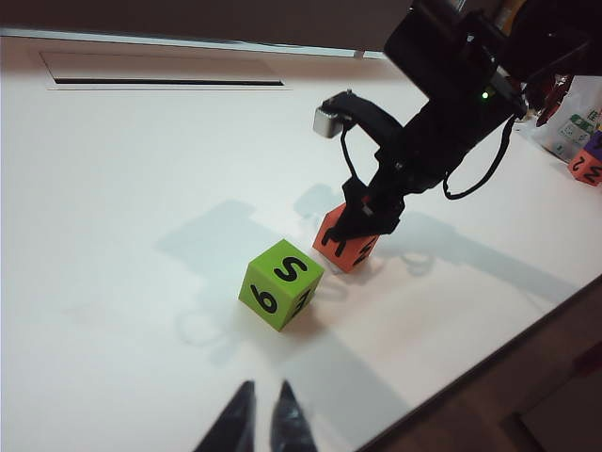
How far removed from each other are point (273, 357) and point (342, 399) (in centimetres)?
6.7

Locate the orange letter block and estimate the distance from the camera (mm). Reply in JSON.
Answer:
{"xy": [345, 245], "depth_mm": 447}

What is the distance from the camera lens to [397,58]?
345 millimetres

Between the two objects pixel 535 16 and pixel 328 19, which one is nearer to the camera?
pixel 535 16

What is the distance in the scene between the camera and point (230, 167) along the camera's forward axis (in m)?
0.543

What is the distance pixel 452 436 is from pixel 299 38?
40.78 inches

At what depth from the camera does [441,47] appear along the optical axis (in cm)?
32.5

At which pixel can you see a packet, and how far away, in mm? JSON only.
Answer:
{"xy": [569, 127], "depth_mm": 898}

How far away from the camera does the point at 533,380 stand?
1.341m

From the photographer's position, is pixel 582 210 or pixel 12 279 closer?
pixel 12 279

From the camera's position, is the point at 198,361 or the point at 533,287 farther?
the point at 533,287

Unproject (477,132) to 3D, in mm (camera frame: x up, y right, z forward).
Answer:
(77, 136, 346)

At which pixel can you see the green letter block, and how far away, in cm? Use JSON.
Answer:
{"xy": [280, 283], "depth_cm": 35.0}

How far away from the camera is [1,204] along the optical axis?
38.9cm

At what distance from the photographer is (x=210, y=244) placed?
43.5cm

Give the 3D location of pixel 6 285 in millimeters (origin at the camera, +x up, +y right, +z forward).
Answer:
(-46, -236, 334)

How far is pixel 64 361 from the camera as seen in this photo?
0.306m

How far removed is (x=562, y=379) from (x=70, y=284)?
149.5 cm

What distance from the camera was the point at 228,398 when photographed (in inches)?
12.74

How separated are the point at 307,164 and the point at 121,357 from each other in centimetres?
36.9
